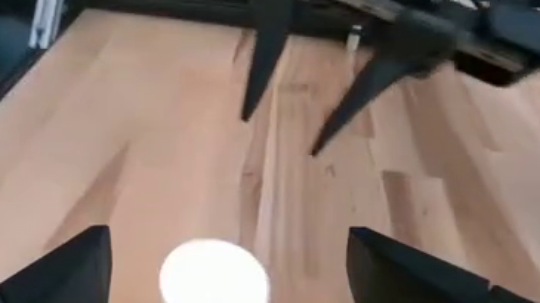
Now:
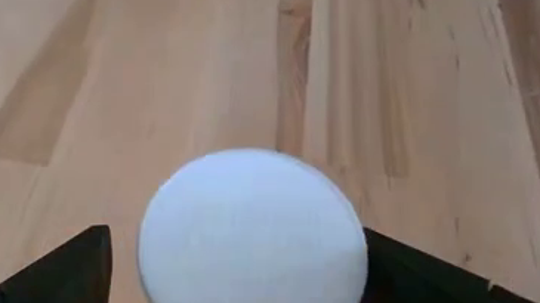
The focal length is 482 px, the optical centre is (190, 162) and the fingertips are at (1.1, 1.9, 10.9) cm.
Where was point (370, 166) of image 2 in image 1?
[295, 269]
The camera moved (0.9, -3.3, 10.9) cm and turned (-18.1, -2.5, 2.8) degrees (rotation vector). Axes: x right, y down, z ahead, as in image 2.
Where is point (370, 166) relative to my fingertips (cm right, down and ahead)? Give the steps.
Match in image 1: (295, 269)
Lens distortion: small
With the camera's turn undone = (295, 269) rotated by (18.1, 2.5, -2.8) degrees = (317, 109)
Parallax in y = 109 - 166 = -57 px
Pixels from centre = 109 - 162 = -53 px
Depth = (focal length * move down - pixels from centre * move ahead) / parallax = (482 * (-3.3) - (-53) * 10.9) / (-57) = (-1590.6 - (-577.7)) / (-57) = -1012.9 / (-57) = 17.8 cm
Right of the camera = (x - centre x) * depth / focal length = (370 - 190) * 17.8 / 482 = 6.6 cm
Down from the camera = (y - centre y) * depth / focal length = (166 - 162) * 17.8 / 482 = 0.1 cm
From the fingertips = (right, down, depth) - fingertips = (6.6, 0.1, 17.8) - (1.1, 1.9, 10.9) = (5.5, -1.8, 6.9) cm
Is that point where the fingertips would close? no
